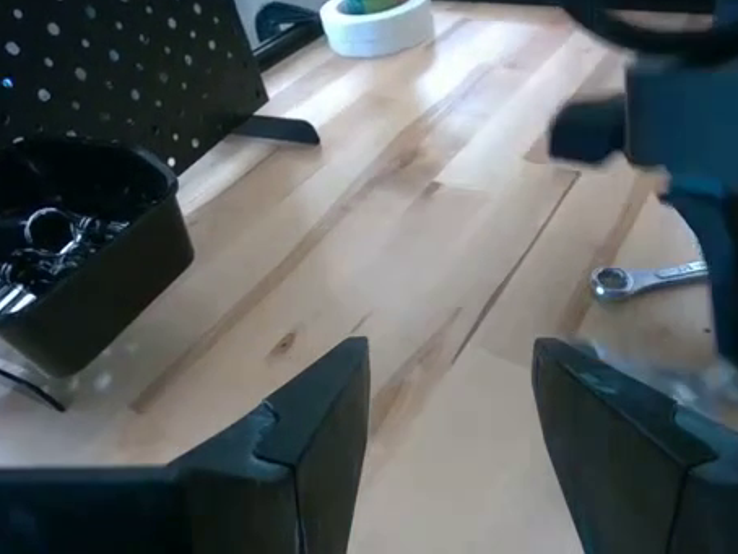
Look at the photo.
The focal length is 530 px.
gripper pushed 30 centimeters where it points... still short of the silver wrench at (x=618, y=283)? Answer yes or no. no
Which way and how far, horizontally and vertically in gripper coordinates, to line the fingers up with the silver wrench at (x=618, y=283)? 9.9 centimeters to the right / 4.5 centimeters down
